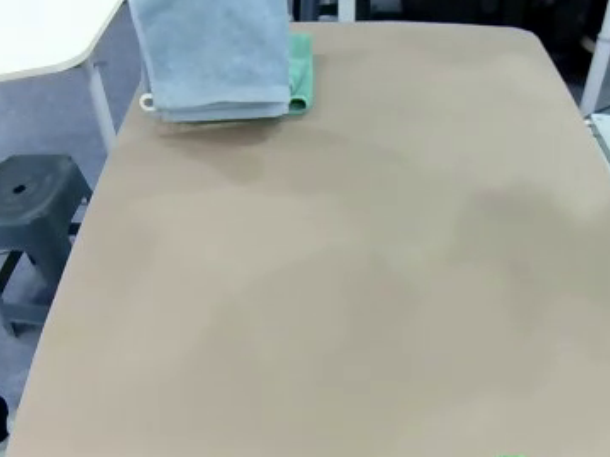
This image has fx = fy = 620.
<question>Less than 600 mm from the camera: is that where the surface at (70, 189) is? Return a boolean.</question>
<answer>false</answer>
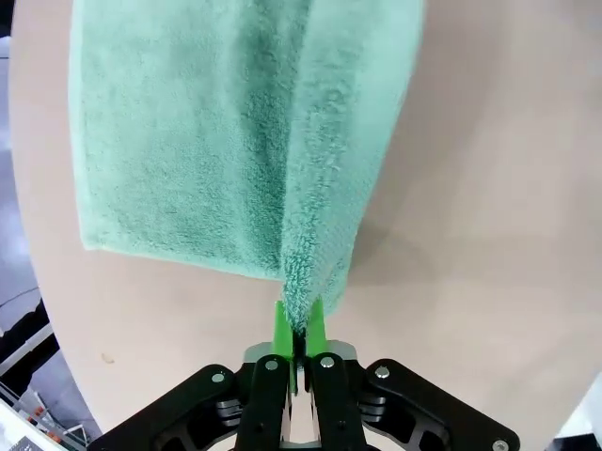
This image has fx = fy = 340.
<question>Less than 80 mm from the camera: is that where the surface at (461, 293) is? Return a boolean.</question>
<answer>false</answer>
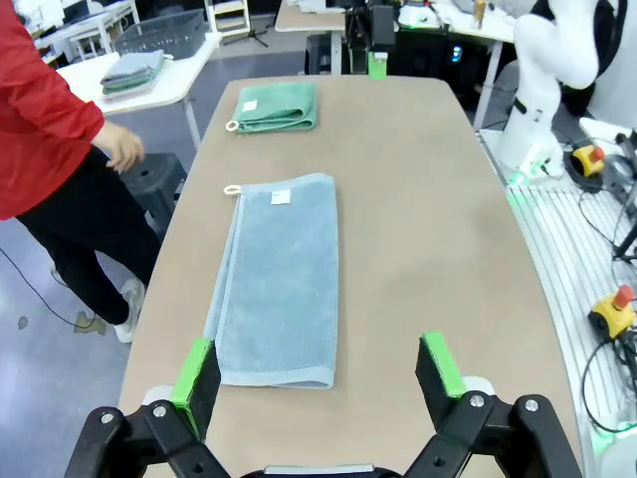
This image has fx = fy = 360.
<question>Less than 300 mm from the camera: is that where the surface at (625, 191) is? Return a boolean.</question>
<answer>false</answer>
